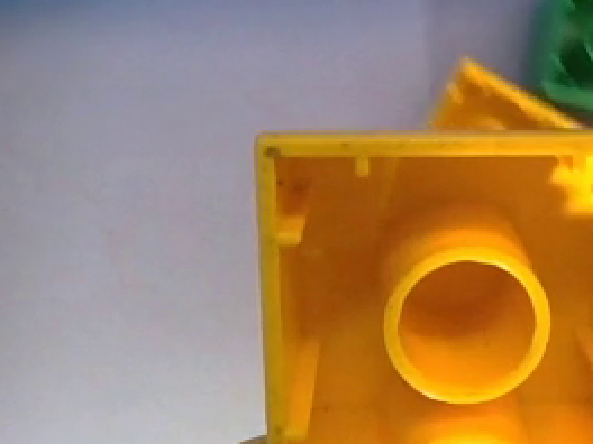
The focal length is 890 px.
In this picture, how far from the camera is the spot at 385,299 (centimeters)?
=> 7.6 centimeters.
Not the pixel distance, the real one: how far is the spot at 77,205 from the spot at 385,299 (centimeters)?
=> 14.8 centimeters.
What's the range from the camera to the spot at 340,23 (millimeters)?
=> 219 millimeters.
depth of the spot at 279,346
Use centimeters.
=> 7.3 centimeters.
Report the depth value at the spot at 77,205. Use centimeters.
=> 21.2 centimeters.
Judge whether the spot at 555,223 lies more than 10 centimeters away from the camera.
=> No.
